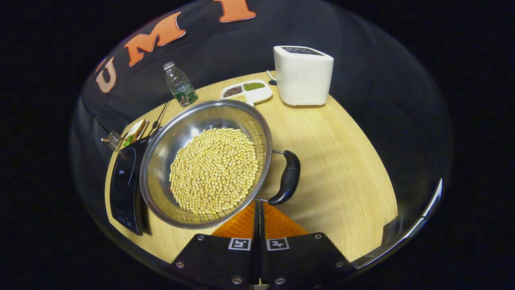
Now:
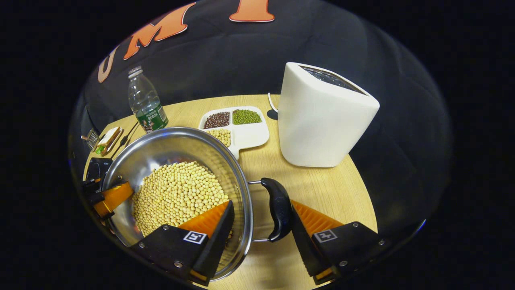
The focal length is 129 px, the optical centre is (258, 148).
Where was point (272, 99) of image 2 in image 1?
[271, 74]
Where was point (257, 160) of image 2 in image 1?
[267, 108]
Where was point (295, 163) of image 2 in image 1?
[293, 104]
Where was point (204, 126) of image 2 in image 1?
[224, 96]
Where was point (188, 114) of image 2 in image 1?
[208, 94]
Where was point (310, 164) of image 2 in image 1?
[303, 103]
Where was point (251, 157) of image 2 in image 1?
[263, 107]
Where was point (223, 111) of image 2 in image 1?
[235, 86]
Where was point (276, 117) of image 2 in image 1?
[275, 84]
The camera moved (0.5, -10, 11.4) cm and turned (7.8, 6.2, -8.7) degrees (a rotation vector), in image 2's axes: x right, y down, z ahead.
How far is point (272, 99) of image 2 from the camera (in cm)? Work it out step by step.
Same point in image 1: (271, 74)
Lens distortion: too large to triangulate
Estimated depth: about 42.8 cm
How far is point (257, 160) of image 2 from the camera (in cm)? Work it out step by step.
Same point in image 1: (267, 108)
Lens distortion: too large to triangulate
Estimated depth: about 23.5 cm
